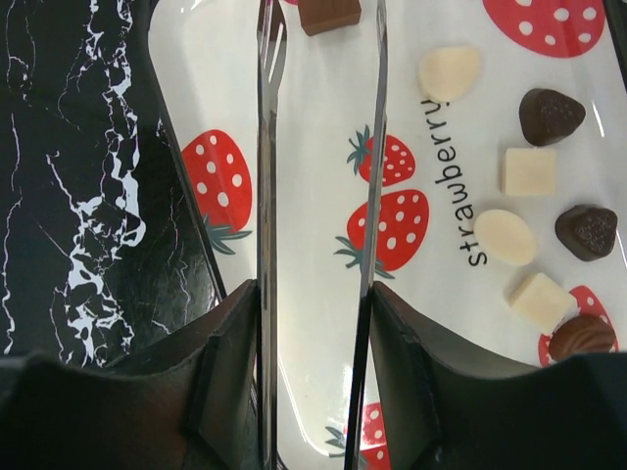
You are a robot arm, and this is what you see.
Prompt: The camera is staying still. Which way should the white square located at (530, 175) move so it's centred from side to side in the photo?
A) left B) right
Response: A)

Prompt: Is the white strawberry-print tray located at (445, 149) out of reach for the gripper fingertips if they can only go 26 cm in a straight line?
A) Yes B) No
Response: B)

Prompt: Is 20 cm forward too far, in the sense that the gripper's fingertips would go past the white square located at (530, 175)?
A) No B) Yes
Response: B)

